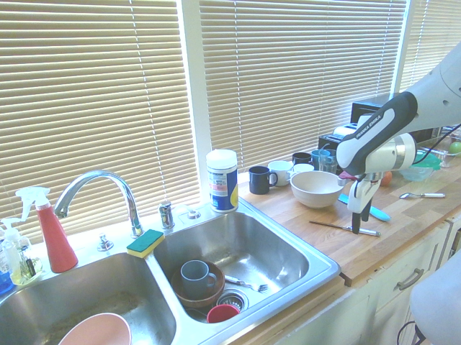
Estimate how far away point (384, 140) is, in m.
0.566
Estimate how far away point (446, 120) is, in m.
0.483
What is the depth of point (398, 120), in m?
0.518
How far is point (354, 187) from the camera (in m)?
0.758
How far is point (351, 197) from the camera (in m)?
0.762
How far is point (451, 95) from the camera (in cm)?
44.9
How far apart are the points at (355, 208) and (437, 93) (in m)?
0.371
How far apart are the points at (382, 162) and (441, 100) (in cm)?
20.8
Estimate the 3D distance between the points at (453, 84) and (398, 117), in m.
0.095
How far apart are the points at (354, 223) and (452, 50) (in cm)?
51.4
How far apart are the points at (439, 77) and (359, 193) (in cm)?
35.4
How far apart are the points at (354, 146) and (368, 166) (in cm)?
6.0
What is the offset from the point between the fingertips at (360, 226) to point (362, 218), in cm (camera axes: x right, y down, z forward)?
2.0, -2.0, 2.9
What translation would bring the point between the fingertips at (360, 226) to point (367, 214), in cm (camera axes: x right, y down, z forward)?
2.9, -3.6, 1.4
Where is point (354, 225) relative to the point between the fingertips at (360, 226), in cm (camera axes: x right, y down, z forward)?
-3.8, -1.3, -4.7
